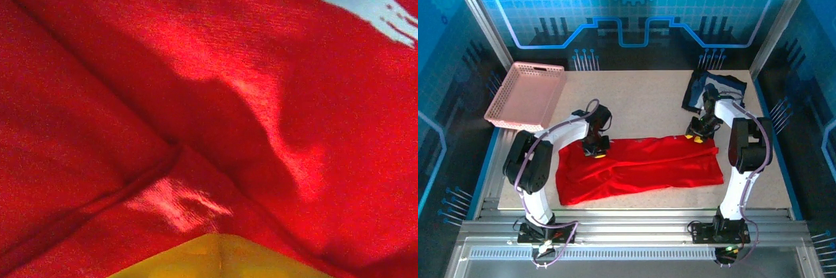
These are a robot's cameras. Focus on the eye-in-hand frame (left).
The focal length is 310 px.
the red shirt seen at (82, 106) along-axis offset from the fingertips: 1.2 cm
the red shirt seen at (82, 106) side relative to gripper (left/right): left
